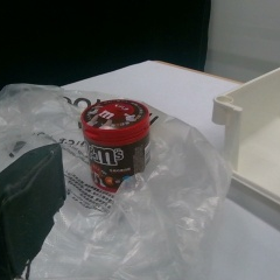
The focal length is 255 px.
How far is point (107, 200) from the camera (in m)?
0.246
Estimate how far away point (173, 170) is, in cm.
21.0
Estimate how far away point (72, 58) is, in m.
1.135
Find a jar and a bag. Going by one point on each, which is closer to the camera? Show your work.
Jar: pixel (116, 146), depth ≈ 22.4 cm
Bag: pixel (165, 203), depth ≈ 18.2 cm
Comparison: 18.2 < 22.4
Answer: bag
